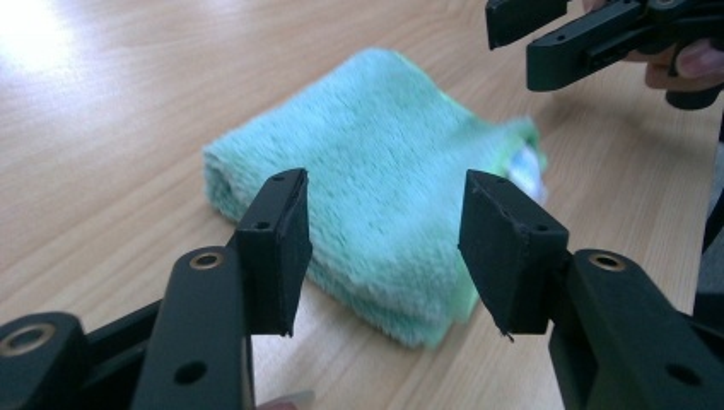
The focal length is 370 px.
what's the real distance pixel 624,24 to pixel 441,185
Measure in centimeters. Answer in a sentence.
The distance separating pixel 624,24 and pixel 441,185 is roughly 9.3 cm.
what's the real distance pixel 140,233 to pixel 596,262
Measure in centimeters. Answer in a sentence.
The distance separating pixel 140,233 and pixel 596,262 is roughly 16.2 cm.
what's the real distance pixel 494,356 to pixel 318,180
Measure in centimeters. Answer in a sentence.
The distance separating pixel 494,356 and pixel 318,180 is roughly 10.1 cm.
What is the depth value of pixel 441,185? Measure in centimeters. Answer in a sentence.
The z-distance from the camera to pixel 441,185 is 17.2 cm.
